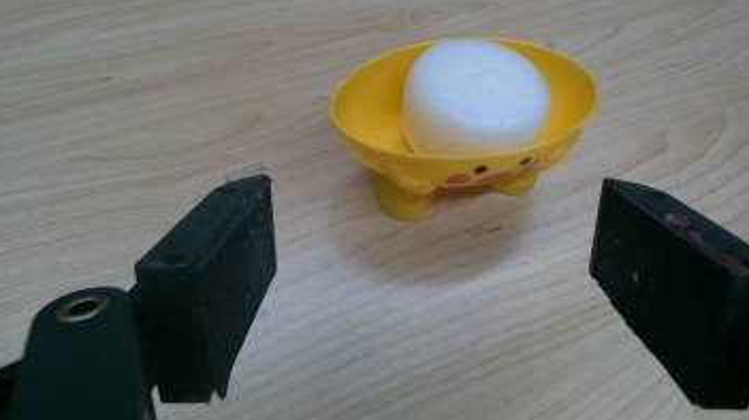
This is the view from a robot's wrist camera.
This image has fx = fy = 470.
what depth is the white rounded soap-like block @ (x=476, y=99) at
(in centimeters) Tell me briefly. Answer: Measured from the camera, the white rounded soap-like block @ (x=476, y=99) is 19.5 centimeters away.
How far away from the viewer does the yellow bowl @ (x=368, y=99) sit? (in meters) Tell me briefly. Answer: The yellow bowl @ (x=368, y=99) appears at a camera distance of 0.220 meters.
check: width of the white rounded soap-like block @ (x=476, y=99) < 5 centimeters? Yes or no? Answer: No.
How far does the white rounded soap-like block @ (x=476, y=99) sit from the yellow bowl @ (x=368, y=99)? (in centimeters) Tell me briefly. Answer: From the yellow bowl @ (x=368, y=99) to the white rounded soap-like block @ (x=476, y=99) it is 5.3 centimeters.
